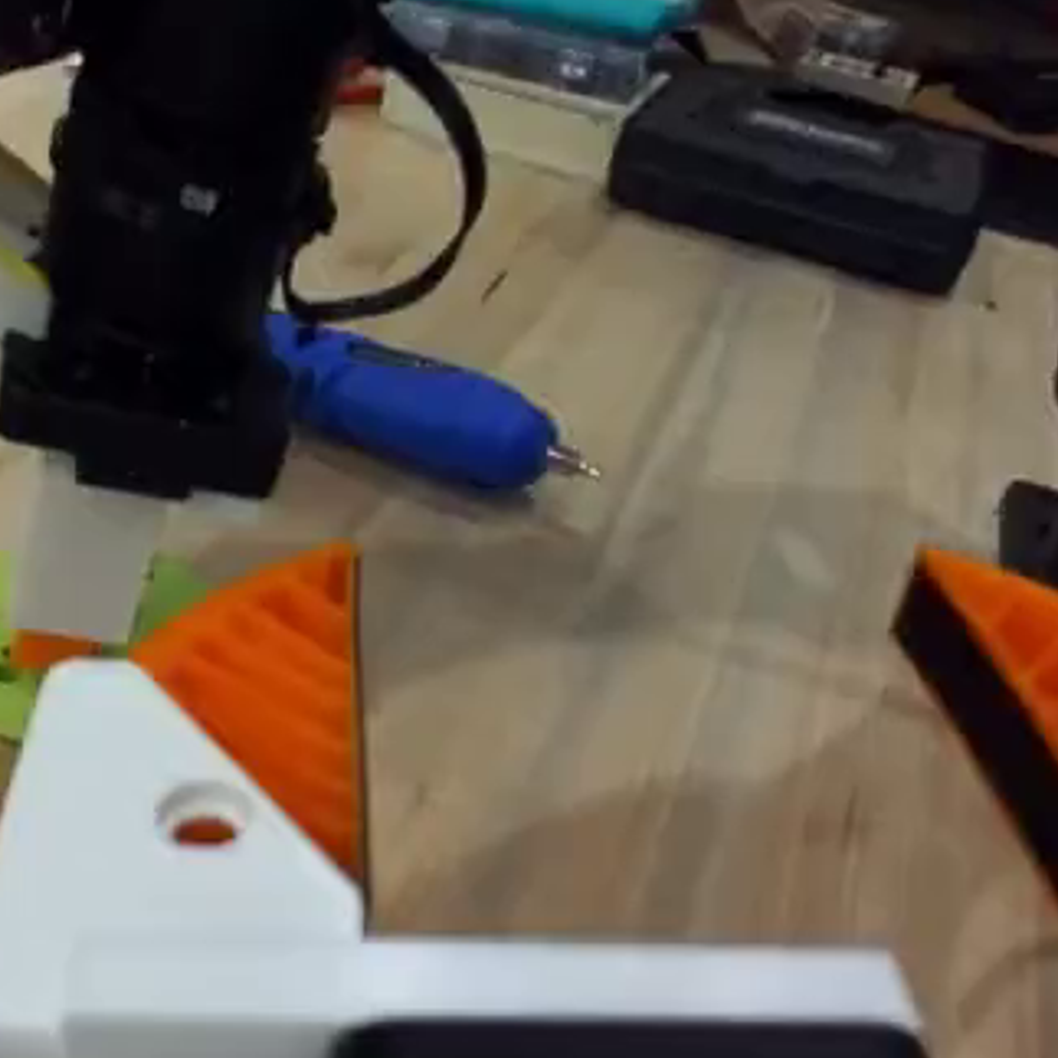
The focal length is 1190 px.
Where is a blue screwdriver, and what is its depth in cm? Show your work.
Position in the image: (417, 411)
Endpoints: (411, 467), (442, 364)
Size in pixels = sqrt((442 - 411)^2 + (467 - 364)^2) = 108 px
True size: about 4.6 cm
Distance = focal length * true size / size in pixels = 1190 * 4.6 / 108 = 50.7 cm
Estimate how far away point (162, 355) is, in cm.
27.8
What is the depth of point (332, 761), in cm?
16.6
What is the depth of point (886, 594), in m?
0.48
